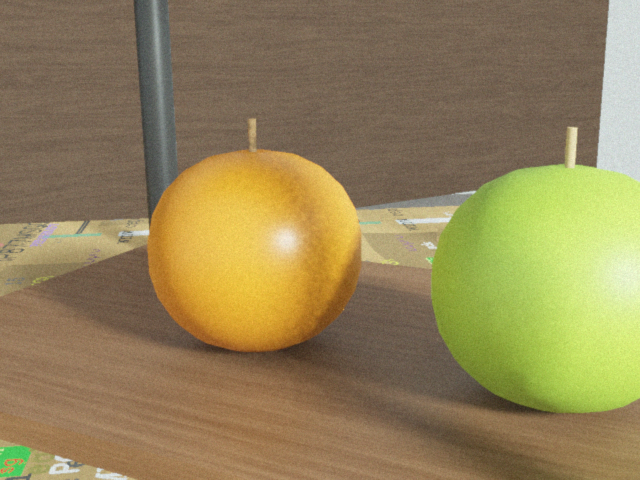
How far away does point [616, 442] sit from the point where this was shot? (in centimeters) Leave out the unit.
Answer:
18.8
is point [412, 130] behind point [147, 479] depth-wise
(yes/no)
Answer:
yes
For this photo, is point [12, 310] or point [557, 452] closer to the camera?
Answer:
point [557, 452]
